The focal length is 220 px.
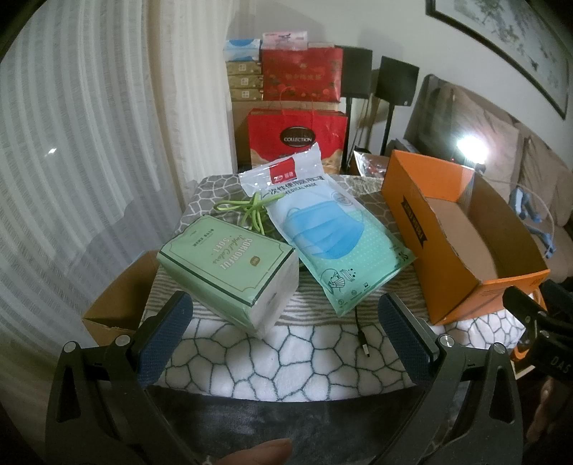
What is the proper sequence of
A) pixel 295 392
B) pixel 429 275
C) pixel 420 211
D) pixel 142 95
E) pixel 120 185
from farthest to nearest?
pixel 120 185 → pixel 142 95 → pixel 420 211 → pixel 429 275 → pixel 295 392

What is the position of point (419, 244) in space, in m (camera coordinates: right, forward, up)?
(0.183, 0.259, -0.019)

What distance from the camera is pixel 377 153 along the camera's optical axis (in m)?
1.177

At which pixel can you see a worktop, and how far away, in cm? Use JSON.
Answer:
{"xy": [286, 358], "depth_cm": 19.9}

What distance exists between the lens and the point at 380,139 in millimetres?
1111

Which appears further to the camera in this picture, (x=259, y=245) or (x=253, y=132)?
(x=253, y=132)

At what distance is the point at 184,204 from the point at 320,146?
483mm

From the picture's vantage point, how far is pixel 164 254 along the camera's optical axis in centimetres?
20.7

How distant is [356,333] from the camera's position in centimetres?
21.5

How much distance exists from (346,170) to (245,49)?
60.8cm

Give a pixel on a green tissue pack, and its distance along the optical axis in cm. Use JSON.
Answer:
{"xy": [229, 265], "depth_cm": 19.1}

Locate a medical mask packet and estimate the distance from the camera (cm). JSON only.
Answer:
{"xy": [322, 229], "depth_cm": 27.6}

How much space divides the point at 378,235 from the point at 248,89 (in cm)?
69.0

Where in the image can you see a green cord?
(250,211)

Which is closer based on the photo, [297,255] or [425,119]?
[297,255]

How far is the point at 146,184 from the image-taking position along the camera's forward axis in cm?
41.5

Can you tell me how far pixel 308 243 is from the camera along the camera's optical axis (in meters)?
0.261

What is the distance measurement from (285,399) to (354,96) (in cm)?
94.6

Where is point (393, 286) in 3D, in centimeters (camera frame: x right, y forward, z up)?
(14.3, 25.9, -7.3)

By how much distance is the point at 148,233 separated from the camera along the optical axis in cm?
48.7

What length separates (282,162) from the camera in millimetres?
342
